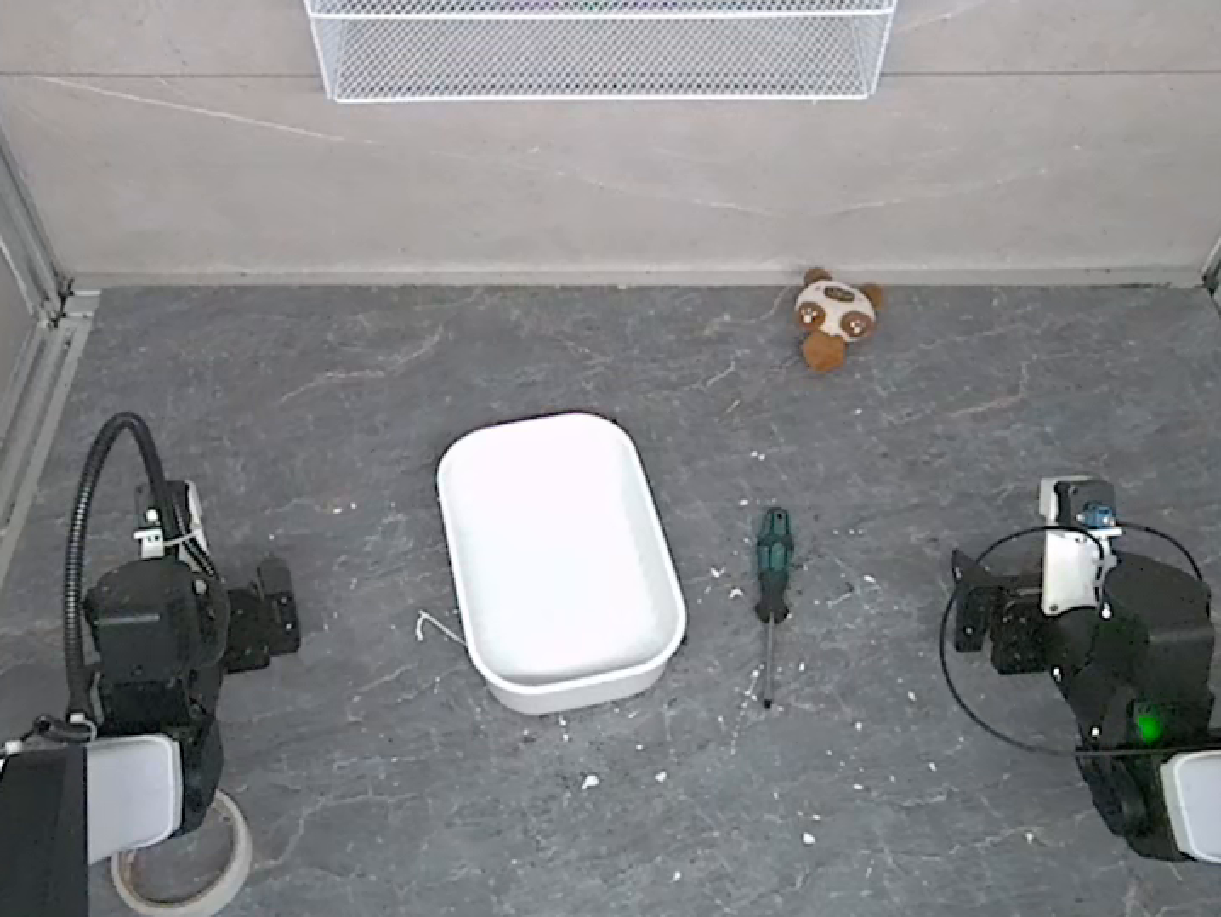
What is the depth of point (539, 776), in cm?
91.0
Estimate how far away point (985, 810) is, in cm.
89.7
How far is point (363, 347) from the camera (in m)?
1.18
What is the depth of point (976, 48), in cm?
106.2
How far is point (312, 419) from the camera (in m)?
1.12
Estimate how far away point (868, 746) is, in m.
0.93
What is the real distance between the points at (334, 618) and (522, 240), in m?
0.43
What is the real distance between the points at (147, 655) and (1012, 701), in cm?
63.4
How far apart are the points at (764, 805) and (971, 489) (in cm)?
34.9
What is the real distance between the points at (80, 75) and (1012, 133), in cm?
83.7
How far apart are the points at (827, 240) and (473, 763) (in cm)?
62.6
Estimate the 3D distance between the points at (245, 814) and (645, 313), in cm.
58.0
